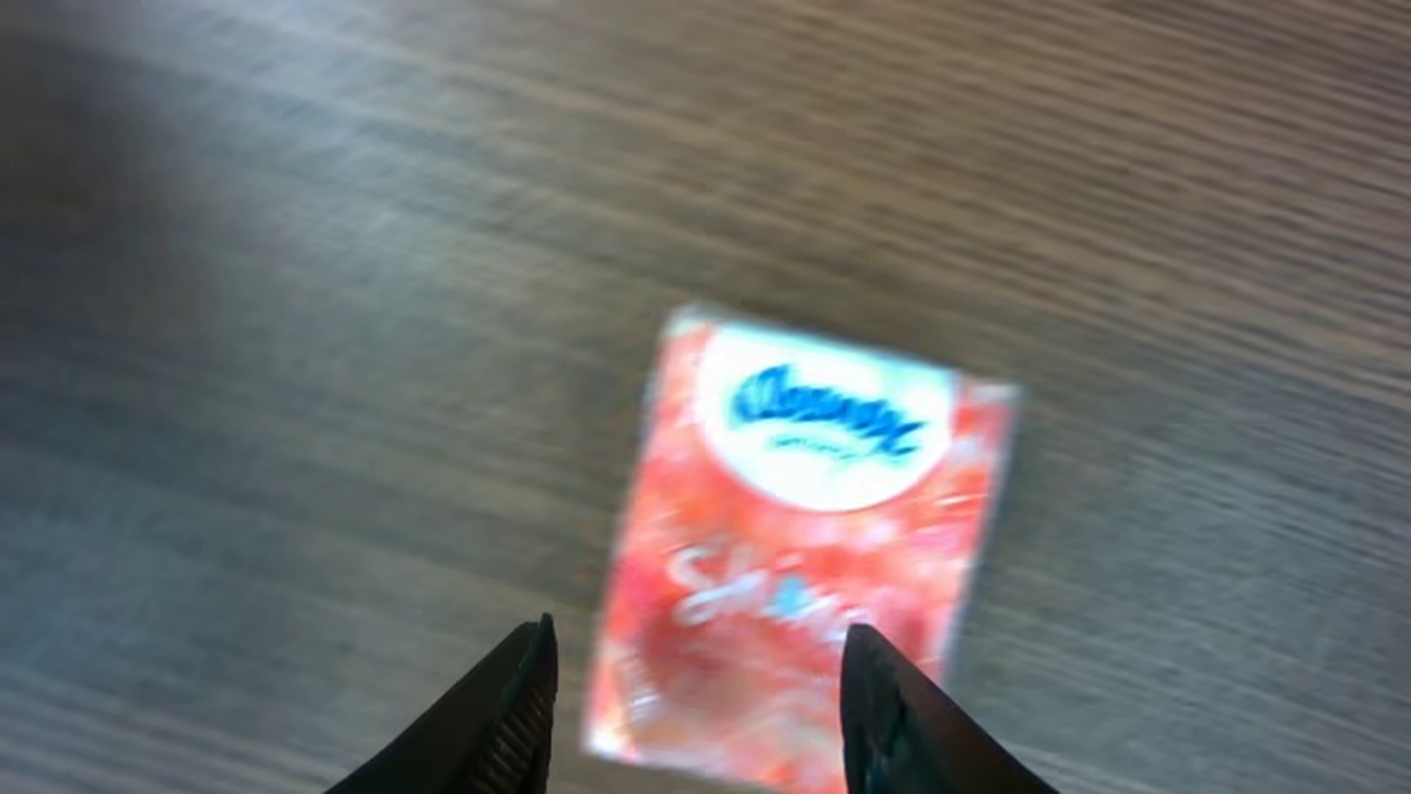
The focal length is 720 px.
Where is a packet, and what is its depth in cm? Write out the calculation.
Position in the image: (821, 464)
Edge pixels: (622, 525), (963, 601)
Size in pixels = sqrt((963 - 622)^2 + (601 - 525)^2) = 349 px
Actual size ≈ 5.5 cm
Depth = focal length * actual size / size in pixels = 720 * 5.5 / 349 = 11.3 cm
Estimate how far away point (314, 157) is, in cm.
13.3
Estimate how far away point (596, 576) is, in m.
0.139
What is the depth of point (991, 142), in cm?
12.8
